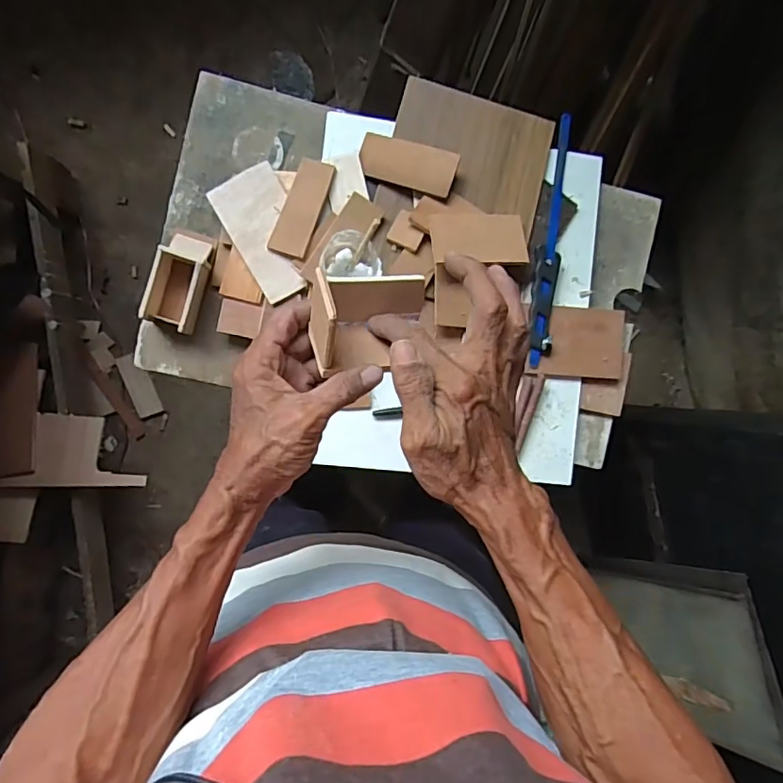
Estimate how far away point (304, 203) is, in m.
0.597
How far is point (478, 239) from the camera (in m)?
0.599
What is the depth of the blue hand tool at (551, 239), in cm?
63.4
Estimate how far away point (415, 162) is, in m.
0.613
